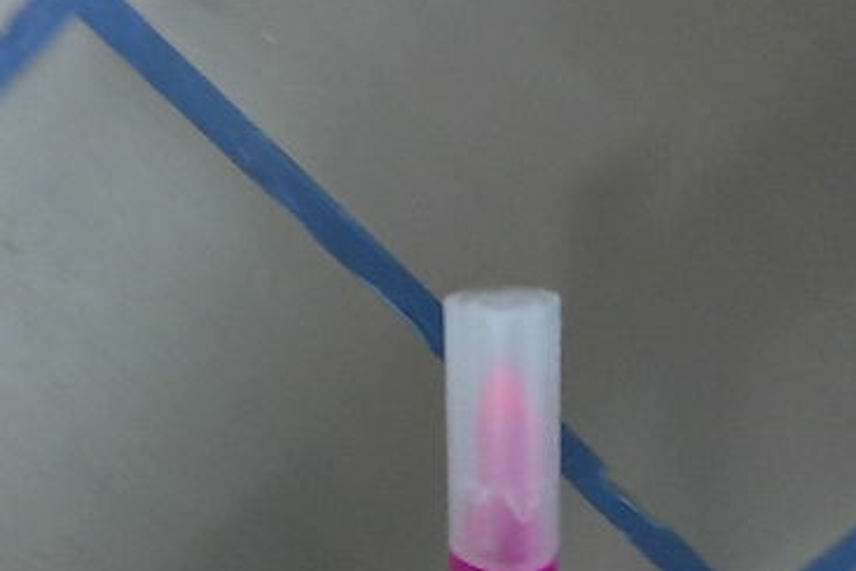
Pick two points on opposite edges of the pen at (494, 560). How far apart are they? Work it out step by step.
Real size ≈ 1.4 cm
Edge pixels: (452, 560), (555, 560)
Size in pixels = 555 − 452 = 103 px
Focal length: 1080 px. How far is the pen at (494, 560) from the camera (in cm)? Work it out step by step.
Depth = focal length × real size / size in pixels = 1080 × 1.4 / 103 = 14.7 cm
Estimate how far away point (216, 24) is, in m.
0.239
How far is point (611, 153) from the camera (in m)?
0.246
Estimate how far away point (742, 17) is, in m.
0.237
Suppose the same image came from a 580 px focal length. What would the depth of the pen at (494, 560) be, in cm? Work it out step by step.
Depth = focal length × real size / size in pixels = 580 × 1.4 / 103 = 7.9 cm
